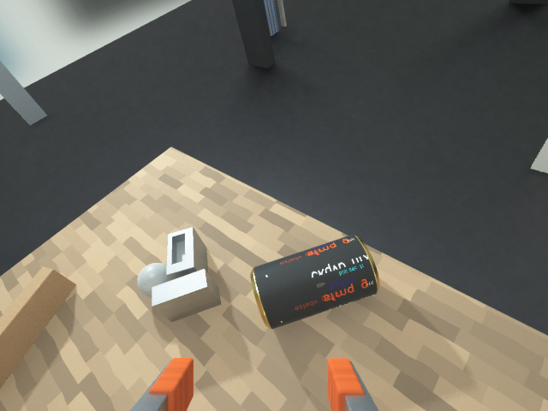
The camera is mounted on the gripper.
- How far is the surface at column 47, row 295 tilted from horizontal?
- 90°
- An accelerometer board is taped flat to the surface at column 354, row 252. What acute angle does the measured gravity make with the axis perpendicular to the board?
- 3°
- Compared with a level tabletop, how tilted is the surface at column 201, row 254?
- 90°
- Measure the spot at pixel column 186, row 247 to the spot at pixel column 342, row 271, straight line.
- 188 mm
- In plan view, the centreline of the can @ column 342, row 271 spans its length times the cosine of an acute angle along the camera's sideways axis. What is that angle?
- 15°
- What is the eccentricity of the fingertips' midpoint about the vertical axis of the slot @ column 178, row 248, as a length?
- 219 mm
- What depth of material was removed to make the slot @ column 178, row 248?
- 14 mm
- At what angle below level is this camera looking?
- 48°
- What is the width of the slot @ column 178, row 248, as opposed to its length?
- 17 mm
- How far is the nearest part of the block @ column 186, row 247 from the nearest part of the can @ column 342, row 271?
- 67 mm
